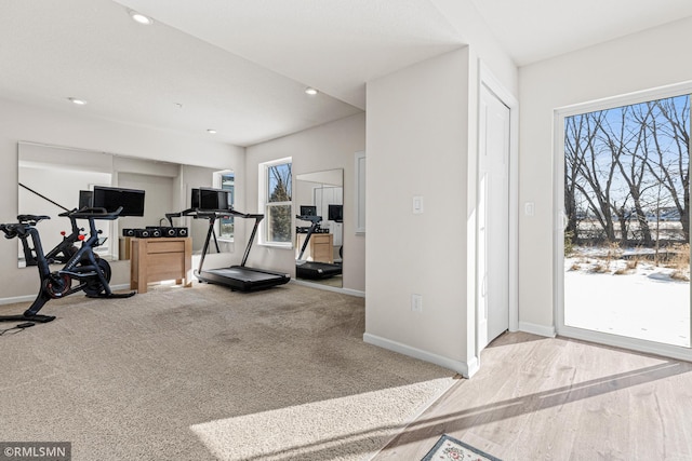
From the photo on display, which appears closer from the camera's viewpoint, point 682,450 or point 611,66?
point 682,450

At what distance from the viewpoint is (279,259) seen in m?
5.61

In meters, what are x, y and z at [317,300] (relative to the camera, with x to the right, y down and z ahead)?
(-0.36, 0.89, 4.11)

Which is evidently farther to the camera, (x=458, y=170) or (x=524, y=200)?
(x=524, y=200)

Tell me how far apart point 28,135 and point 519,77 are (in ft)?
18.6

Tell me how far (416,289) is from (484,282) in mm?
565

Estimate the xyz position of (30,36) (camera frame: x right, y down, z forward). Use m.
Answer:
(-2.44, -1.51, 2.52)

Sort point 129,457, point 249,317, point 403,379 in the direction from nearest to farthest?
1. point 129,457
2. point 403,379
3. point 249,317

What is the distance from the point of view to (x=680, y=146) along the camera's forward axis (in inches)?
95.4

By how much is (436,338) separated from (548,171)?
1.81 m

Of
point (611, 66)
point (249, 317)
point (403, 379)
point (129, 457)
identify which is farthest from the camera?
point (249, 317)

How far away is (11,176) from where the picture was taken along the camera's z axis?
398cm

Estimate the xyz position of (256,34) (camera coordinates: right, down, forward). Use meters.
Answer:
(-0.58, -1.29, 2.12)

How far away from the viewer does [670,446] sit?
58.4 inches

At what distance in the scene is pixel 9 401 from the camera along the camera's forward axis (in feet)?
5.83

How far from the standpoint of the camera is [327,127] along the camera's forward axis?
4785mm

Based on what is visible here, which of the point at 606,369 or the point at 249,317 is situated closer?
the point at 606,369

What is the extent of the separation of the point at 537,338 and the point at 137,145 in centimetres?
570

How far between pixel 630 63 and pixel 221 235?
589cm

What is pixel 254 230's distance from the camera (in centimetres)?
555

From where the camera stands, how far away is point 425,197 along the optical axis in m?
2.36

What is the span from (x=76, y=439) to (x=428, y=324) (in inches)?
80.4

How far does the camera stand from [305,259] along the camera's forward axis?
16.9ft
